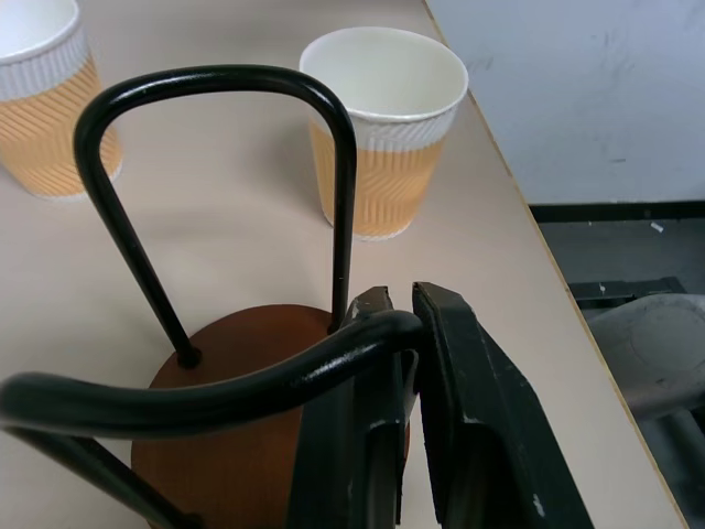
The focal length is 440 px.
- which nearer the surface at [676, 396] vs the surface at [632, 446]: The surface at [632, 446].
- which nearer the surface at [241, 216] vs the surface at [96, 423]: The surface at [96, 423].
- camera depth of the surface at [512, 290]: 9 inches.
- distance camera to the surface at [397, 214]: 9 inches.
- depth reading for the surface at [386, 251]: 9 inches.
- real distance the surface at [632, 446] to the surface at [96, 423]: 8 inches.
